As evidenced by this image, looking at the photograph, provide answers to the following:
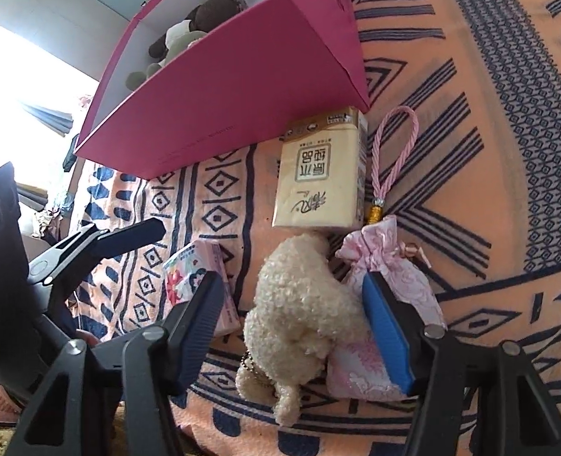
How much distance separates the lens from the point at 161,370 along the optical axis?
69 millimetres

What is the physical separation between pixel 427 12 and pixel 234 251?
242 millimetres

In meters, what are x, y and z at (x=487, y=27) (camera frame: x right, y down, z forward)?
(0.143, -0.135, 0.117)

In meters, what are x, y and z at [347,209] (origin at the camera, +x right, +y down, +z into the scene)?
(0.034, -0.009, 0.141)

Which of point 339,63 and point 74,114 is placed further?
point 74,114

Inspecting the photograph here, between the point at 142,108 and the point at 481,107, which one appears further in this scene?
the point at 142,108

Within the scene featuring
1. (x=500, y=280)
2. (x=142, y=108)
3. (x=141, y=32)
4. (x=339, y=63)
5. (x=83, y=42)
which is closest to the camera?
(x=500, y=280)

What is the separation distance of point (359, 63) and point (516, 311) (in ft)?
0.587

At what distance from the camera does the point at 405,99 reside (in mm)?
153

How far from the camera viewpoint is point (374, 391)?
4.26 inches

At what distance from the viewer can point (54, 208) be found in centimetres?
165.8

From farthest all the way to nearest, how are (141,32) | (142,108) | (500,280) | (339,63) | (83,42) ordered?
(83,42) → (141,32) → (142,108) → (339,63) → (500,280)

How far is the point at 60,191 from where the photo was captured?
5.788 ft

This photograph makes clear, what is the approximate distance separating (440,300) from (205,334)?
0.111 m

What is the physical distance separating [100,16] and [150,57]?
2.690 meters

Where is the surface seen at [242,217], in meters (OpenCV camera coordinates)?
(-0.029, -0.008, 0.215)

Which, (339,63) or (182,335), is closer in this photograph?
(182,335)

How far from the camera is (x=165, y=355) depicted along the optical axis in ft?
0.239

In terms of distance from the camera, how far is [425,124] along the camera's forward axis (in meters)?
0.143

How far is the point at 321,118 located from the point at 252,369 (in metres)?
0.158

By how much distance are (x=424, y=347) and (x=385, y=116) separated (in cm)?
13.9

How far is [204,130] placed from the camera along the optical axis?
7.91 inches

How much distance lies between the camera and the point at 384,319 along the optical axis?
89 millimetres
